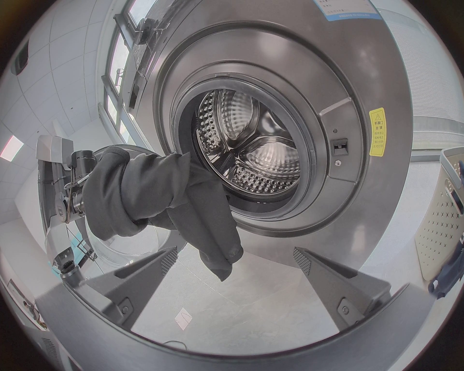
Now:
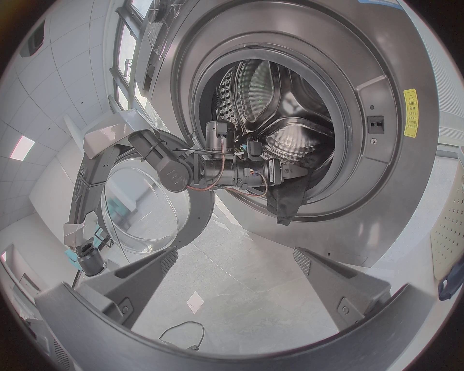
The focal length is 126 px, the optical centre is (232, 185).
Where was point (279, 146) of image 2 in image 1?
[260, 162]
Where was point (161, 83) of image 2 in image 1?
[145, 103]
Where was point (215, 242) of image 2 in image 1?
[199, 257]
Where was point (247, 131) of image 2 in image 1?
[229, 148]
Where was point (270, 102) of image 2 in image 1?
[250, 121]
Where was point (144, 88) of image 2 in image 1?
[129, 105]
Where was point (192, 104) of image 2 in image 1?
[172, 126]
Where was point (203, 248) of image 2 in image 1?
[187, 263]
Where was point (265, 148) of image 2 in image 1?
[246, 164]
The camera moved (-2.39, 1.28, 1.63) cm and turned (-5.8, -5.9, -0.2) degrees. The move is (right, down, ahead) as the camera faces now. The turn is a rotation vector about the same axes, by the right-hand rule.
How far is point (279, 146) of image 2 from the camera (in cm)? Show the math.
Same point in image 1: (260, 162)
Lens distortion: small
With the camera's turn undone = (260, 162) rotated by (5.8, 5.9, 0.2) degrees = (275, 148)
Shift in x = 275 - 279 = -4 px, too small to triangulate
Depth ~ 52.6 cm
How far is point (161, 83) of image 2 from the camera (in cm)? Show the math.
Same point in image 1: (145, 103)
Lens distortion: too large to triangulate
Depth ~ 22.9 cm
